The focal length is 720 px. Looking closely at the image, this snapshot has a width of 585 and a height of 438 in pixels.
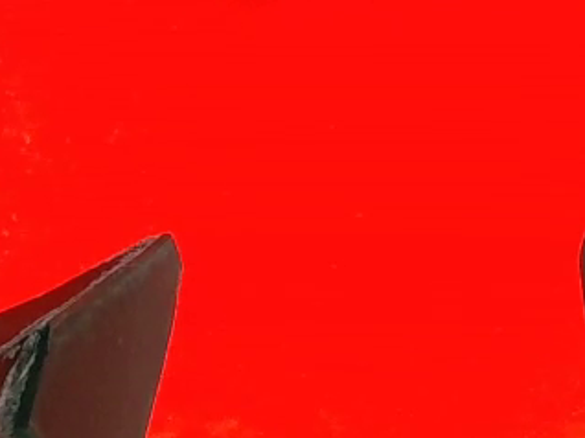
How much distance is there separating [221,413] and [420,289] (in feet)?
0.27

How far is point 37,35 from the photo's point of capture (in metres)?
0.21

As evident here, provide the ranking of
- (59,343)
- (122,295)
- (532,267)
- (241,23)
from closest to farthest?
(59,343)
(122,295)
(241,23)
(532,267)

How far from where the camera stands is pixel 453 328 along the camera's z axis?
0.867 ft

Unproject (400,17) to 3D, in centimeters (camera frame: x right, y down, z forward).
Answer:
(3.3, -6.1, 21.4)

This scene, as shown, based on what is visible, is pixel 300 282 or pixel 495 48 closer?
pixel 495 48

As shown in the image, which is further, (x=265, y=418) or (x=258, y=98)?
(x=265, y=418)

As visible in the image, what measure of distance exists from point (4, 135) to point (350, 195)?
10.5 centimetres

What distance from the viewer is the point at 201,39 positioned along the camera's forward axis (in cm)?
21.1

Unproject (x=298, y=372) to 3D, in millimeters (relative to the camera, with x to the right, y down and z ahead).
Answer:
(3, 55, 265)

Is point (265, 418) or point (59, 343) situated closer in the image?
point (59, 343)

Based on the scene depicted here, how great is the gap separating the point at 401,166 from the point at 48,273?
11.6cm

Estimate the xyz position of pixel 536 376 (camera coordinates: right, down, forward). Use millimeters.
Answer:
(95, 62, 277)

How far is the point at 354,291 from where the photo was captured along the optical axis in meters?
0.25

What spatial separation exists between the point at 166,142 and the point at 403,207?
8.0 cm

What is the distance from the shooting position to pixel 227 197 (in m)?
0.23

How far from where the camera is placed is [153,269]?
0.14 m

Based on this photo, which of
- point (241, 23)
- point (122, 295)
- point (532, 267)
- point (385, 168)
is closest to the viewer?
point (122, 295)

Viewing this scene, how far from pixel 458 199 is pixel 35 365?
0.17m

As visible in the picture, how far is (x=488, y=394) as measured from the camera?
27.9cm

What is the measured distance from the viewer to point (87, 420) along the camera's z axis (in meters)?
0.11

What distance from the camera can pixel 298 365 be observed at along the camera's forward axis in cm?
26.3

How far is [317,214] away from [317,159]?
0.063ft
